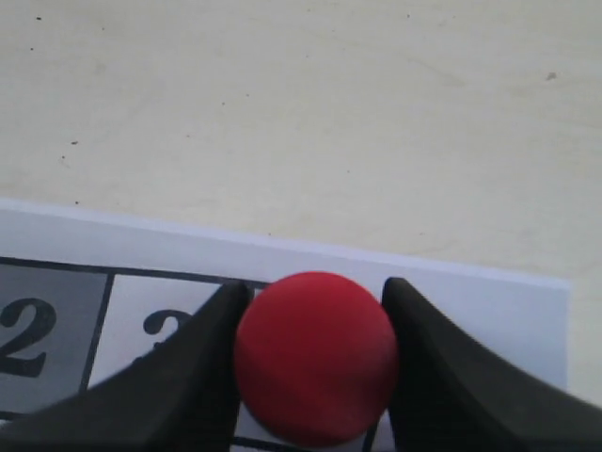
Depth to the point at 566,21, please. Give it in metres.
0.164 metres
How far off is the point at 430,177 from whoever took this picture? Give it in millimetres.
150 millimetres
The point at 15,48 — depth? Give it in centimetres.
16.3 centimetres
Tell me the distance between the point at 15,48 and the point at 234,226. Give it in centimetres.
10.1 centimetres
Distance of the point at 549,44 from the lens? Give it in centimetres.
16.2 centimetres
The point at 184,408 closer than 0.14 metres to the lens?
yep
